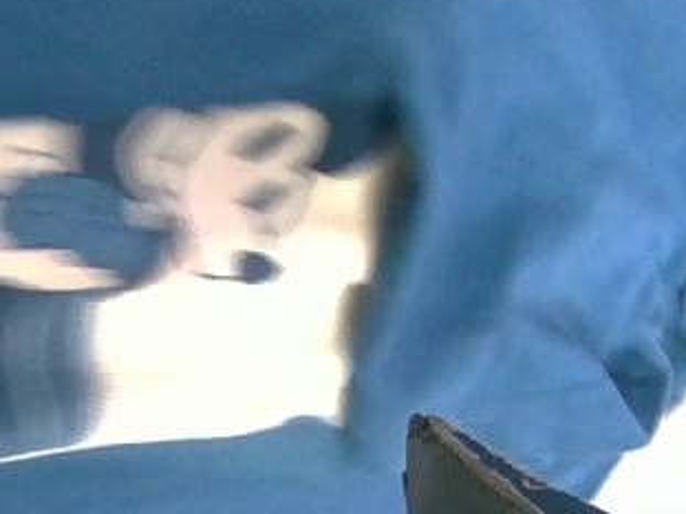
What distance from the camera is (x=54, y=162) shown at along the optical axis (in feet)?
0.515

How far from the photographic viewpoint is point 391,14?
7.34 inches

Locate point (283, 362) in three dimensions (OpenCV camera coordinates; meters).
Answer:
(-0.016, 0.027, 0.223)

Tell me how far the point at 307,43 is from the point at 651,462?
0.314 metres

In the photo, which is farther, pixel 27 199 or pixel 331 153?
pixel 331 153

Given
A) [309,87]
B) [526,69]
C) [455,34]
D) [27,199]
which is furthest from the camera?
[526,69]

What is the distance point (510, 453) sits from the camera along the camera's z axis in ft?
0.865

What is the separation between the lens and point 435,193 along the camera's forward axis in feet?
0.739

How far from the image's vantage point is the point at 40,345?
0.174 metres

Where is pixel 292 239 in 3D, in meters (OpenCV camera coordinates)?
(-0.012, -0.004, 0.204)

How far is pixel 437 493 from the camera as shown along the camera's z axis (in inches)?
5.09

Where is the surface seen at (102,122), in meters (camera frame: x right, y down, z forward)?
(-0.045, -0.025, 0.159)

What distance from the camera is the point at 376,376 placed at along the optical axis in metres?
0.243

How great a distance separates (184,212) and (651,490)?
1.109 ft

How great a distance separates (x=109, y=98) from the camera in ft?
0.518

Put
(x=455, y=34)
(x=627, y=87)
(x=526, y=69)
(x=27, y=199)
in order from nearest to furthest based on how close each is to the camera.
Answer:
(x=27, y=199) < (x=455, y=34) < (x=526, y=69) < (x=627, y=87)

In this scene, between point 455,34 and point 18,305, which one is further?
point 455,34

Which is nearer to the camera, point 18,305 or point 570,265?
point 18,305

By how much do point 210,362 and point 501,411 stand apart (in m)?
0.092

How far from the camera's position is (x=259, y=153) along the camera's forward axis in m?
0.186

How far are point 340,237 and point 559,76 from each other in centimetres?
7.1

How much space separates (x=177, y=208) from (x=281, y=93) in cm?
3.2

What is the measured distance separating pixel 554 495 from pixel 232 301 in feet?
0.358
